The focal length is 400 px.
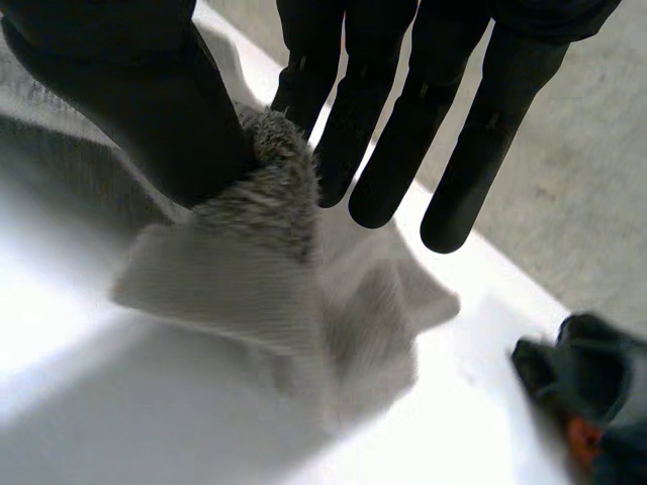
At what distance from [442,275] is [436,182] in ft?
0.902

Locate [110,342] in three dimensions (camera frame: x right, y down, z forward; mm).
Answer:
(-88, 43, 166)

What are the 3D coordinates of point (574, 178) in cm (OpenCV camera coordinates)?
(36.6, -8.7, 56.7)

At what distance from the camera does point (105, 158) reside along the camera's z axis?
0.235 meters

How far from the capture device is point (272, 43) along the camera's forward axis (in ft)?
2.327

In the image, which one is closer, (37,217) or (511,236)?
(37,217)

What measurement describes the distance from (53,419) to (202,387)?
0.181 feet

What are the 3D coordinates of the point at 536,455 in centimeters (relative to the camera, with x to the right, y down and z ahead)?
(15.0, 15.0, 27.4)

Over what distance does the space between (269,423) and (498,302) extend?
1.165 feet

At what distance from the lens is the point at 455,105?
0.605 metres

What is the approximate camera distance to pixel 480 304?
41.7cm

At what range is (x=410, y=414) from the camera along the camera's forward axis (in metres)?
0.238

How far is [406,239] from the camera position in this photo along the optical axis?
1.419 feet

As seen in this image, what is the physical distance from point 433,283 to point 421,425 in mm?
170

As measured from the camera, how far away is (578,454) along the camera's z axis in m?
0.288

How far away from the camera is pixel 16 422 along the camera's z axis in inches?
5.13

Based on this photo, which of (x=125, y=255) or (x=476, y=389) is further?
(x=476, y=389)

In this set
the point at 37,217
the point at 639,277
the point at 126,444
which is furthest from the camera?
the point at 639,277

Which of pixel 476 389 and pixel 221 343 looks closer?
pixel 221 343

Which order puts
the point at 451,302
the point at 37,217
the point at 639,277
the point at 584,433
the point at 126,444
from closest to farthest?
the point at 126,444
the point at 37,217
the point at 584,433
the point at 451,302
the point at 639,277

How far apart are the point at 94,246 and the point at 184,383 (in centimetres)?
8.4

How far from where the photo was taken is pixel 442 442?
0.236m

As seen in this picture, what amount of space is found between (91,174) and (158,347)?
4.49 inches
